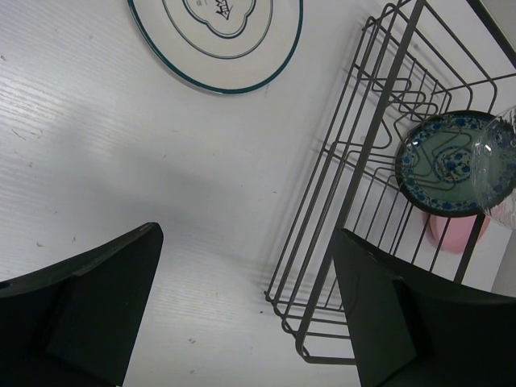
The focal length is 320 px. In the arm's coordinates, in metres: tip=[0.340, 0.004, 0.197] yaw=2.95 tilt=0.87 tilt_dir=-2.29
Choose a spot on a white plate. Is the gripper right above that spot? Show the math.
White plate: at (228, 46)
Spot straight below the gripper: (154, 186)
Error right in the image ≈ 0.075 m
Error up in the image ≈ 0.138 m
Image right, in the arm's axes = (cos(yaw), sin(yaw)) = (cos(2.95), sin(2.95)) = (-0.982, 0.190)
Image up, in the arm's axes = (-sin(yaw), cos(yaw)) = (-0.190, -0.982)
Move = error right * image right + error up * image up = 0.075 * (-0.982, 0.190) + 0.138 * (-0.190, -0.982) = (-0.100, -0.121) m
New position = tip + move = (0.340, 0.004) + (-0.100, -0.121) = (0.240, -0.117) m
Distance to move = sqrt((-0.100)^2 + (-0.121)^2) = 0.157 m
Lined up (within 0.02 m)? 0.157 >= 0.02, so no
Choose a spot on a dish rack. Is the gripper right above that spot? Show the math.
Dish rack: at (407, 76)
Spot straight below the gripper: (154, 186)
Error right in the image ≈ 0.361 m
Error up in the image ≈ 0.141 m
Image right, in the arm's axes = (cos(yaw), sin(yaw)) = (cos(2.95), sin(2.95)) = (-0.982, 0.190)
Image up, in the arm's axes = (-sin(yaw), cos(yaw)) = (-0.190, -0.982)
Move = error right * image right + error up * image up = 0.361 * (-0.982, 0.190) + 0.141 * (-0.190, -0.982) = (-0.381, -0.070) m
New position = tip + move = (0.340, 0.004) + (-0.381, -0.070) = (-0.041, -0.066) m
Distance to move = sqrt((-0.381)^2 + (-0.070)^2) = 0.387 m
Lined up (within 0.02 m)? 0.387 >= 0.02, so no
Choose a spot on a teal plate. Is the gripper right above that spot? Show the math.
Teal plate: at (434, 155)
Spot straight below the gripper: (154, 186)
Error right in the image ≈ 0.374 m
Error up in the image ≈ 0.030 m
Image right, in the arm's axes = (cos(yaw), sin(yaw)) = (cos(2.95), sin(2.95)) = (-0.982, 0.190)
Image up, in the arm's axes = (-sin(yaw), cos(yaw)) = (-0.190, -0.982)
Move = error right * image right + error up * image up = 0.374 * (-0.982, 0.190) + 0.030 * (-0.190, -0.982) = (-0.373, 0.042) m
New position = tip + move = (0.340, 0.004) + (-0.373, 0.042) = (-0.033, 0.046) m
Distance to move = sqrt((-0.373)^2 + 0.042^2) = 0.375 m
Lined up (within 0.02 m)? 0.375 >= 0.02, so no
